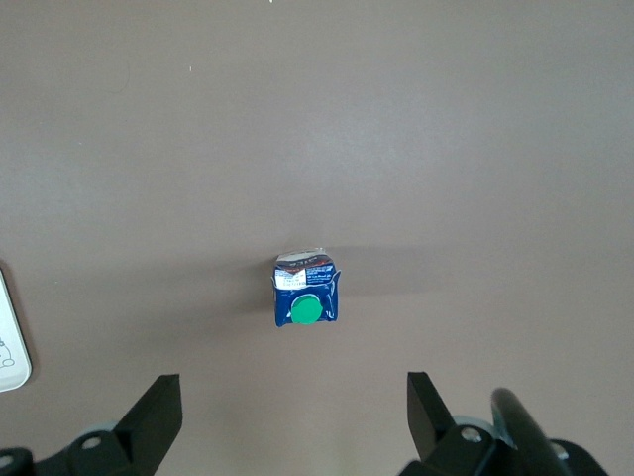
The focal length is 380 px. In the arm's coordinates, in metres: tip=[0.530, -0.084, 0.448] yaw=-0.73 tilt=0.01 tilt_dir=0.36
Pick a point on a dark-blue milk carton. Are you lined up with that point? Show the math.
Dark-blue milk carton: at (304, 275)
Where the gripper would land: (306, 270)
Offset right in the image ≈ -0.002 m
Offset up in the image ≈ -0.005 m
Image right, in the arm's axes = (cos(yaw), sin(yaw)) = (cos(-0.73), sin(-0.73)) = (0.745, -0.667)
Image up, in the arm's axes = (-sin(yaw), cos(yaw)) = (0.667, 0.745)
Move = offset right * image right + offset up * image up = -0.002 * (0.745, -0.667) + (-0.005) * (0.667, 0.745) = (-0.005, -0.002) m
Goal = tip + move = (0.530, -0.084) + (-0.005, -0.002) = (0.525, -0.086) m
Distance to move = sqrt((-0.005)^2 + (-0.002)^2) = 0.005 m
Lined up (within 0.02 m)? 0.005 < 0.02, so yes
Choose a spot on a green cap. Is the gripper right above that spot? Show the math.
Green cap: at (307, 307)
Where the gripper would land: (306, 270)
Offset right in the image ≈ 0.001 m
Offset up in the image ≈ -0.040 m
Image right, in the arm's axes = (cos(yaw), sin(yaw)) = (cos(-0.73), sin(-0.73)) = (0.745, -0.667)
Image up, in the arm's axes = (-sin(yaw), cos(yaw)) = (0.667, 0.745)
Move = offset right * image right + offset up * image up = 0.001 * (0.745, -0.667) + (-0.040) * (0.667, 0.745) = (-0.026, -0.030) m
Goal = tip + move = (0.530, -0.084) + (-0.026, -0.030) = (0.504, -0.114) m
Distance to move = sqrt((-0.026)^2 + (-0.030)^2) = 0.040 m
Lined up (within 0.02 m)? 0.040 >= 0.02, so no
